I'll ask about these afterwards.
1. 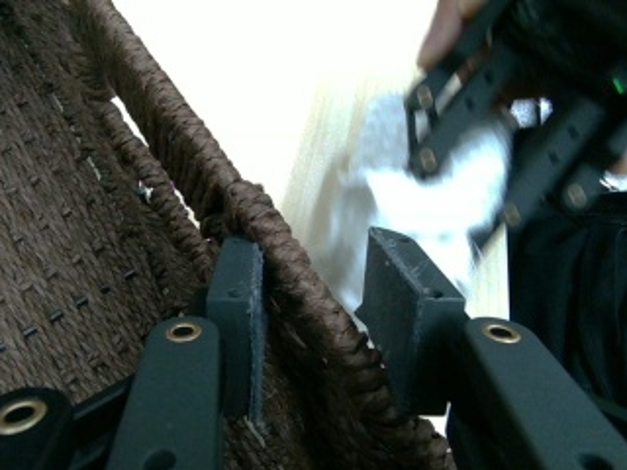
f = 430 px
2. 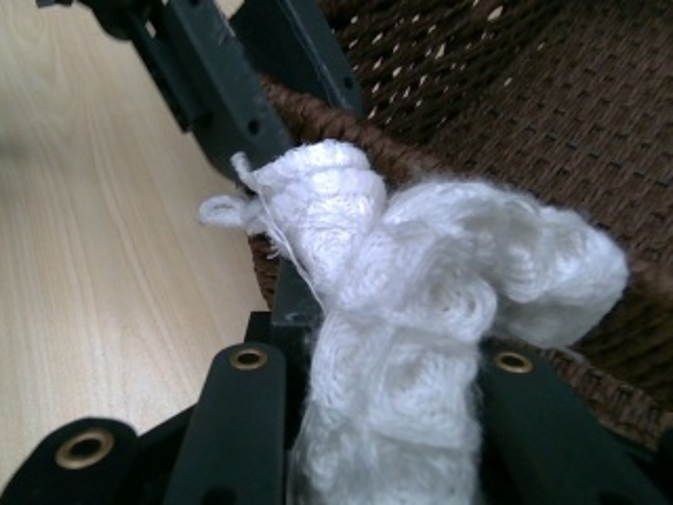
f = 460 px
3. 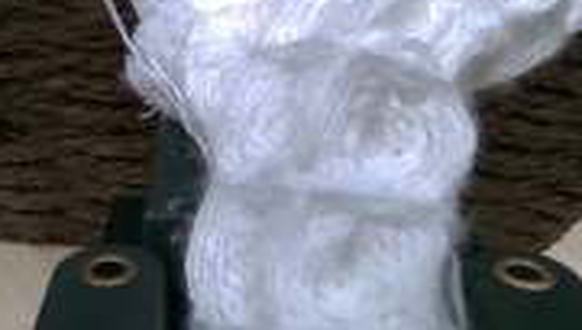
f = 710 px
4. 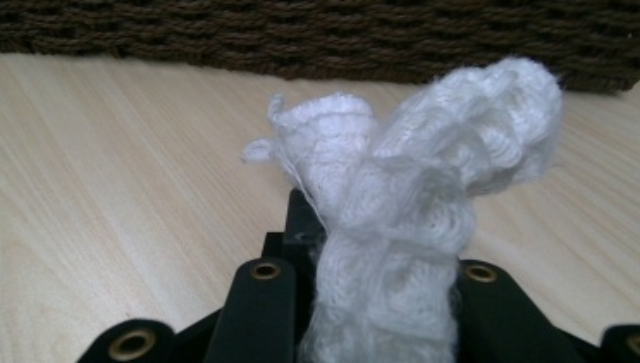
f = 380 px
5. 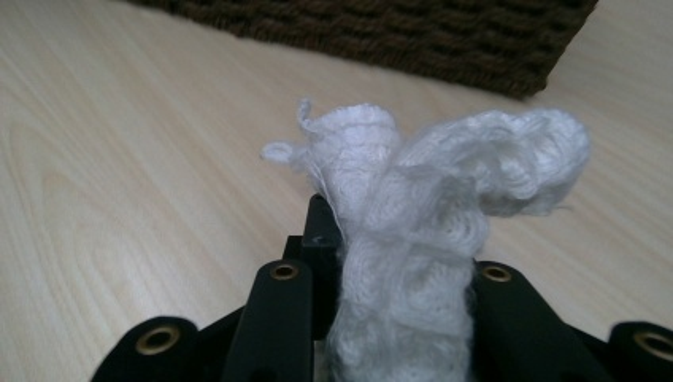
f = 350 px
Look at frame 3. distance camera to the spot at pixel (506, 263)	8.0 cm
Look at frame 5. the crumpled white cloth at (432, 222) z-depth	7.0 cm
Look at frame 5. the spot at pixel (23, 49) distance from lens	21.5 cm
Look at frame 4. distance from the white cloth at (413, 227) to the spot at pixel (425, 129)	2.0 cm
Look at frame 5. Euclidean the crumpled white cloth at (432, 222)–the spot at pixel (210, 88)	17.5 cm
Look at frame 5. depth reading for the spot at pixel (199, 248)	15.4 cm
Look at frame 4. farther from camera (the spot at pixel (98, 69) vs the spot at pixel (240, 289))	the spot at pixel (98, 69)
